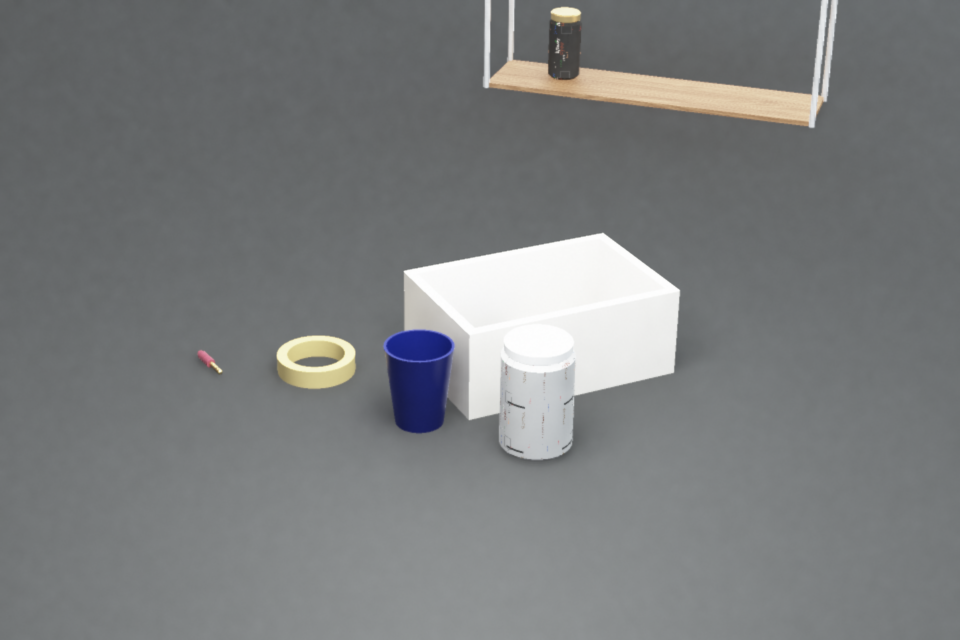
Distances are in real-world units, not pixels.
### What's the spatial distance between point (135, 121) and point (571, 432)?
roughly 1.35 m

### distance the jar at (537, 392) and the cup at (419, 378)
roughly 0.15 m

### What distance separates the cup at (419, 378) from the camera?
roughly 2.06 m

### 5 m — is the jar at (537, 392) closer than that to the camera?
yes

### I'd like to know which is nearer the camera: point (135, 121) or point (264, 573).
point (264, 573)

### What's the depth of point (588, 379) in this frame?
roughly 2.19 m

